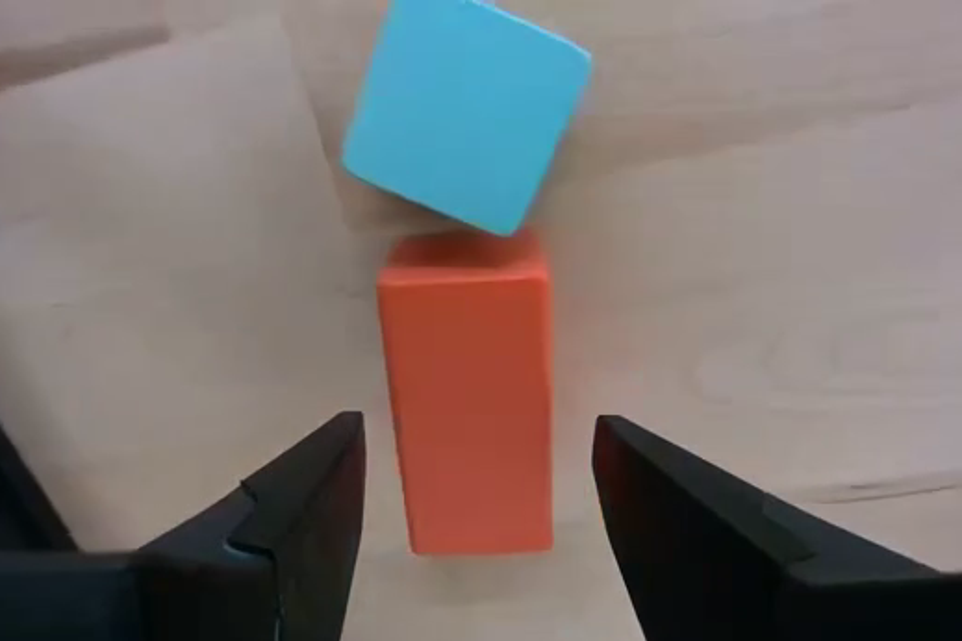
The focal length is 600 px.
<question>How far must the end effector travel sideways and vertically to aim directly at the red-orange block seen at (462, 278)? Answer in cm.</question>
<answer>0.6 cm left / 3.1 cm up</answer>
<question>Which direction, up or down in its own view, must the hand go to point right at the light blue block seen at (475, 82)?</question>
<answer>up</answer>
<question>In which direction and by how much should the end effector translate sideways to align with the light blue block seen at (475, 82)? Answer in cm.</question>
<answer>0.5 cm left</answer>
